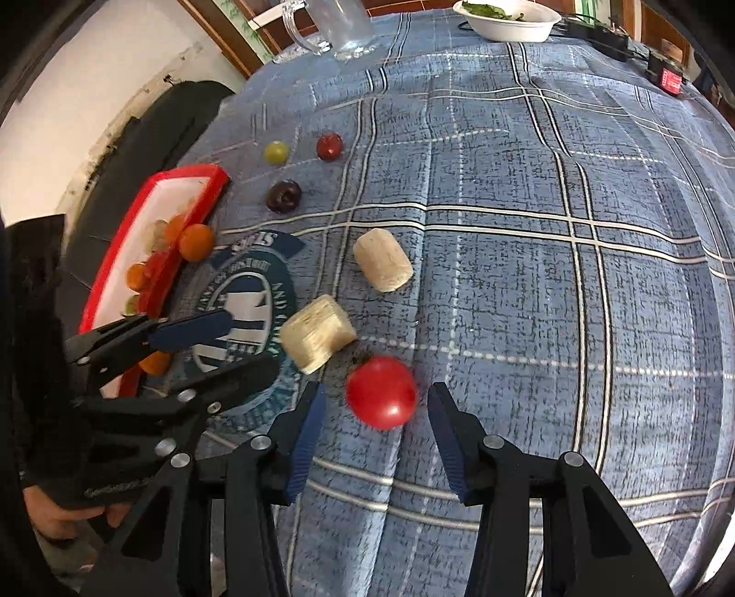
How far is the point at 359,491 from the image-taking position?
12.3 centimetres

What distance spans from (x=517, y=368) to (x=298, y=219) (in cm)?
17.7

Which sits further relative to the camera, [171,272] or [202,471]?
[171,272]

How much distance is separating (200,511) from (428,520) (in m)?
0.103

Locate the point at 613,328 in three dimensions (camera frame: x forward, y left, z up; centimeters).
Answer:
(10.7, -12.4, -0.6)

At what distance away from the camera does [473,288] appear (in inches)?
5.58

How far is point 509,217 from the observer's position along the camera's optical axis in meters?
0.145

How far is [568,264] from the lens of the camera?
126 mm

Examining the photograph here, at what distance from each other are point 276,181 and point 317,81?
15.3 cm

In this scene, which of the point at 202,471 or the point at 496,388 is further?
the point at 496,388

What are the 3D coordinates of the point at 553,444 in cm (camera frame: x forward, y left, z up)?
(10.3, -8.4, -6.0)

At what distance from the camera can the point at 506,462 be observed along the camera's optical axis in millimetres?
64

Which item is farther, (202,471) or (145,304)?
(145,304)

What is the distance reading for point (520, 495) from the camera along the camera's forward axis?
0.052 meters

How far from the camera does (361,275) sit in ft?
0.539

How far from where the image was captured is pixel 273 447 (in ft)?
0.239

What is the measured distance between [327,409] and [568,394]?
125 mm
